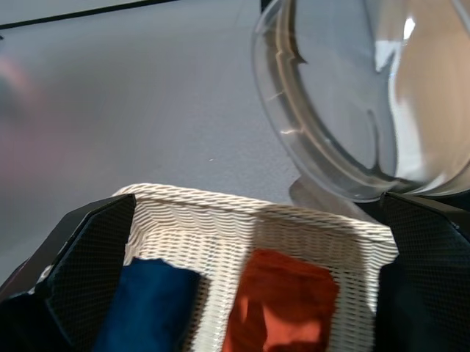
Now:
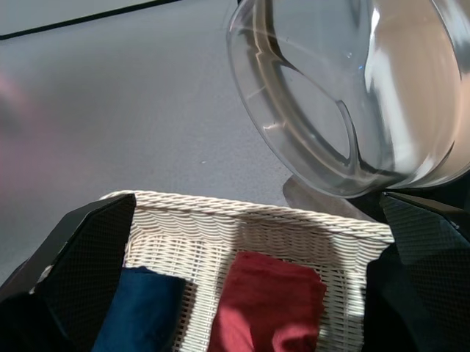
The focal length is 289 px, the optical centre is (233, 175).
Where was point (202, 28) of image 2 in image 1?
[214, 26]
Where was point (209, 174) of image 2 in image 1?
[216, 172]
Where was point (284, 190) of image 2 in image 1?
[290, 191]
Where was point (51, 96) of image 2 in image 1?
[61, 87]
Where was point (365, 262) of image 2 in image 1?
[378, 266]
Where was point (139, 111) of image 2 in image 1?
[148, 106]
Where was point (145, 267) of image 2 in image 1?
[161, 259]
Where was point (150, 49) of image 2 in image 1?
[161, 45]
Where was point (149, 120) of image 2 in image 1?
[158, 116]
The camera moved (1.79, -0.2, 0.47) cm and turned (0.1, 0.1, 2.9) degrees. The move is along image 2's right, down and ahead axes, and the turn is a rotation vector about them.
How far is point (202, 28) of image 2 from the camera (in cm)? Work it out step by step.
In image 1: (214, 26)
Lens distortion: small
Without the rotation = (214, 26) rotated by (-0.1, -0.1, -2.9) degrees = (206, 28)
Disparity in x = 206 - 202 = 4 px, too small to triangulate
Estimated depth ~ 133.1 cm
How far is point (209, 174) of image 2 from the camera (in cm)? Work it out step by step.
In image 1: (216, 172)
Lens distortion: small
Without the rotation = (216, 172) rotated by (-0.1, -0.1, -2.9) degrees = (215, 173)
Disparity in x = 215 - 209 = 6 px, too small to triangulate
Estimated depth ~ 79.1 cm
